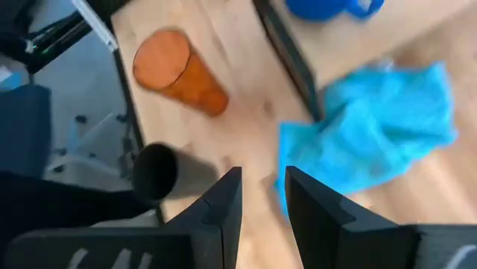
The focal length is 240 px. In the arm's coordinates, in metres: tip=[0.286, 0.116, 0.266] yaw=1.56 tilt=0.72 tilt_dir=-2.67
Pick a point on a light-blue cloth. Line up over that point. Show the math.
Light-blue cloth: at (373, 134)
Spot straight below the gripper: (321, 193)
Gap right in the picture ≈ 0.074 m
Gap up in the picture ≈ 0.074 m
Picture right, in the arm's axes = (cos(yaw), sin(yaw)) = (cos(1.56), sin(1.56)) = (0.011, 1.000)
Picture up, in the arm's axes = (-sin(yaw), cos(yaw)) = (-1.000, 0.011)
Move = gap right * picture right + gap up * picture up = 0.074 * (0.011, 1.000) + 0.074 * (-1.000, 0.011) = (-0.073, 0.075) m
New position = tip + move = (0.286, 0.116) + (-0.073, 0.075) = (0.213, 0.191) m
Length of the move = sqrt((-0.073)^2 + 0.075^2) = 0.105 m
Already lined up (within 0.02 m)? 0.105 >= 0.02, so no
